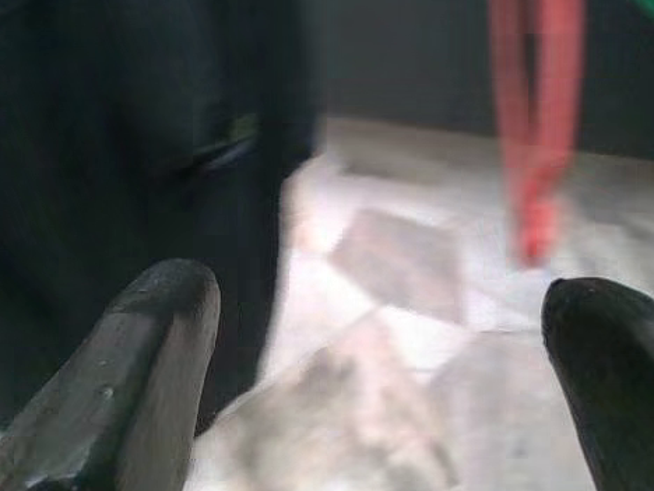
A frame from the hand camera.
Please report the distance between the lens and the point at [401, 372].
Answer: around 39.5 inches
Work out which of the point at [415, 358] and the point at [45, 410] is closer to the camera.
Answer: the point at [45, 410]
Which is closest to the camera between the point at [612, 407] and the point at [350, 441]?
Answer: the point at [612, 407]
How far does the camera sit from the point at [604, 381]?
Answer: around 3.2 inches
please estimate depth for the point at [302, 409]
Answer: around 37.0 inches
